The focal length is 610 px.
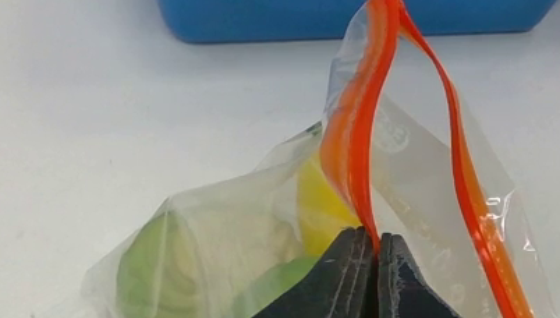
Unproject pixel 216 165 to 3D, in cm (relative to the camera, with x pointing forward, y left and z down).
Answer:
(43.3, 4.1, 0.5)

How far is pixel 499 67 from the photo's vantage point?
1.649ft

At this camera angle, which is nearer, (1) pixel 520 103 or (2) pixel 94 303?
(2) pixel 94 303

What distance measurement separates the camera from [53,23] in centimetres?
50.1

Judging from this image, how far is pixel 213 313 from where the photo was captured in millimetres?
365

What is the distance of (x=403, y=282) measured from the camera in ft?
0.342

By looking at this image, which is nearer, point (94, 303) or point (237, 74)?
point (94, 303)

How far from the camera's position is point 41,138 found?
0.439 meters

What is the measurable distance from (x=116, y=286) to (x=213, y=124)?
0.133 metres

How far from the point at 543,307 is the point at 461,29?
0.253 meters

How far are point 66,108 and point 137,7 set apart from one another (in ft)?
0.361

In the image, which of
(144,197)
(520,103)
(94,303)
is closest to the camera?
(94,303)

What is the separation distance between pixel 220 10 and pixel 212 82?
0.177ft

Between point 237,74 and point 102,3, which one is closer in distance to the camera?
point 237,74

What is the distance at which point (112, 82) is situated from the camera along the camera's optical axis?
47.0 centimetres

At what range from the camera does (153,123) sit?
1.478 feet

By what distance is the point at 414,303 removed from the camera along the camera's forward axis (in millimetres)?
94

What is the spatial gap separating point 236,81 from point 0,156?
16.4cm

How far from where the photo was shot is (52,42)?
0.489 metres

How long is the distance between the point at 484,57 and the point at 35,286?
37.9 centimetres

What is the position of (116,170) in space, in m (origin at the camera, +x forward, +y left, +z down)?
(0.427, 0.105, 0.008)

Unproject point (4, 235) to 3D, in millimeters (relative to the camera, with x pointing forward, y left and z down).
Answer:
(398, 162, 46)

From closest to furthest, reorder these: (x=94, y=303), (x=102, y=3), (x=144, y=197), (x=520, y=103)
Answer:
(x=94, y=303) < (x=144, y=197) < (x=520, y=103) < (x=102, y=3)
